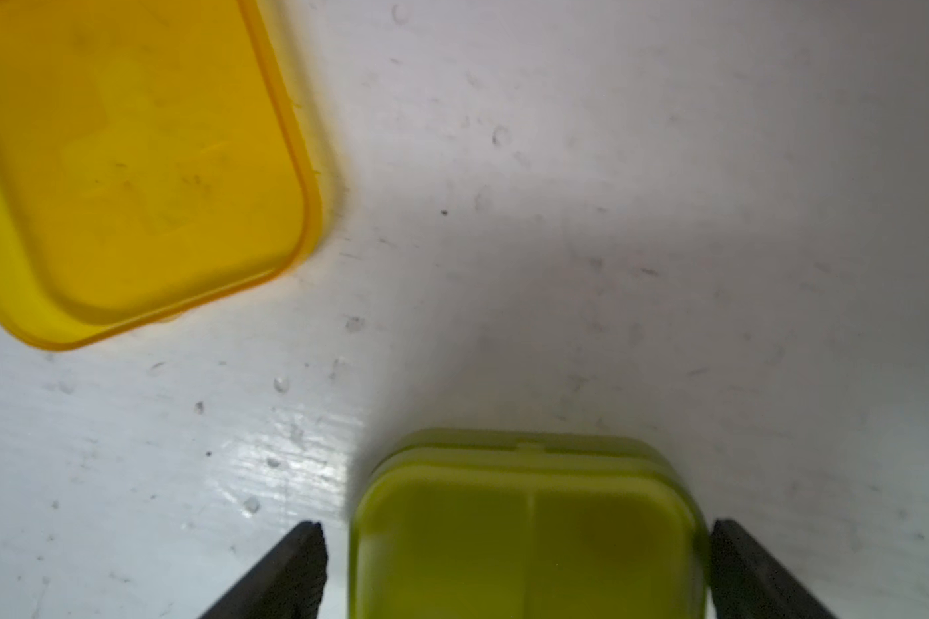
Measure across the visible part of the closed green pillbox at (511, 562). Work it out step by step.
Real span ~ 7.1 cm
Opposite edges: (350, 562), (709, 562)
Apparent span = 709 - 350 = 359 px
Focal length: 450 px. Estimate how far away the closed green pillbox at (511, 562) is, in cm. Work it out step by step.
Distance = focal length * real span / apparent span = 450 * 7.1 / 359 = 8.9 cm
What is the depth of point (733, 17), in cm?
9.3
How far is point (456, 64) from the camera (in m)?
0.094
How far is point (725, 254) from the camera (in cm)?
9.8
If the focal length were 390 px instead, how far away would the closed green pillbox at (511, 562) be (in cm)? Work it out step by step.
Distance = focal length * real span / apparent span = 390 * 7.1 / 359 = 7.7 cm
